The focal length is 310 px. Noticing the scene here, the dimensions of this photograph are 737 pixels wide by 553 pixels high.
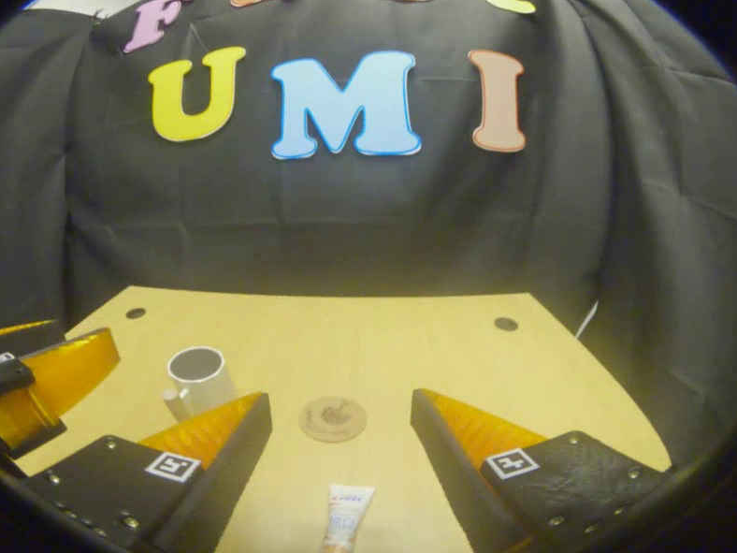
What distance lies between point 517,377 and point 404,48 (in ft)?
2.794

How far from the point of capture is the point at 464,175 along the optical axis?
0.651m

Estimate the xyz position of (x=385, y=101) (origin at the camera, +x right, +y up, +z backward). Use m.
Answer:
(0.050, 0.462, -0.595)

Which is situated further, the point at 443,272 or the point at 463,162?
the point at 443,272

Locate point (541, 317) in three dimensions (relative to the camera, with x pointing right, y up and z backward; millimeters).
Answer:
(403, -112, -614)

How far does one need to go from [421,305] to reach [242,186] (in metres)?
0.564

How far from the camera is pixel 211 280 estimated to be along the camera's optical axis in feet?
2.594

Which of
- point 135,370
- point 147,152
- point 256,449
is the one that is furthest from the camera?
point 147,152

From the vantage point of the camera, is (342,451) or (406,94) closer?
(342,451)

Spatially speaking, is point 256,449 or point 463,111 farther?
point 463,111

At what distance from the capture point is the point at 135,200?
0.676 metres

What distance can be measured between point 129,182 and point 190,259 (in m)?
0.349

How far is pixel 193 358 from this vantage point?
0.337 metres

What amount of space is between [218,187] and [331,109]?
0.377m

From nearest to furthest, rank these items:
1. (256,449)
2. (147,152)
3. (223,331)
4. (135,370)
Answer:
1. (256,449)
2. (135,370)
3. (223,331)
4. (147,152)

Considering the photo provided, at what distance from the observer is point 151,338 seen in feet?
1.608

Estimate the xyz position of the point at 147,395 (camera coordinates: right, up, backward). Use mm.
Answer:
(-343, -222, -345)

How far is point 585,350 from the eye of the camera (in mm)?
480

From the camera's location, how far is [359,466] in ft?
0.966

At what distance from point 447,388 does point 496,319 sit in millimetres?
264

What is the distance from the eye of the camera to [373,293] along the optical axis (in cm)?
78.4

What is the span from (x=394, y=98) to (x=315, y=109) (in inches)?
7.60

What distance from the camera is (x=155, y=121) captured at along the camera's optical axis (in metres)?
0.603
